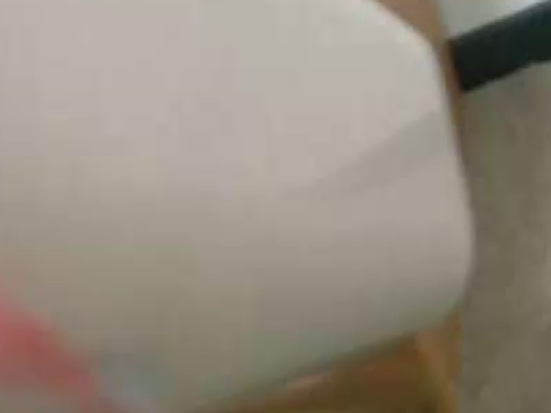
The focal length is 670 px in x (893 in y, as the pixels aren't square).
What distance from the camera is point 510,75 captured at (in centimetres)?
72.8

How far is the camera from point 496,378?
0.549m

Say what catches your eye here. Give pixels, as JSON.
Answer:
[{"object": "trash can", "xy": [223, 149]}]

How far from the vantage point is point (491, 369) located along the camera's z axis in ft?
1.824

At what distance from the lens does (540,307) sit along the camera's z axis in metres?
0.564
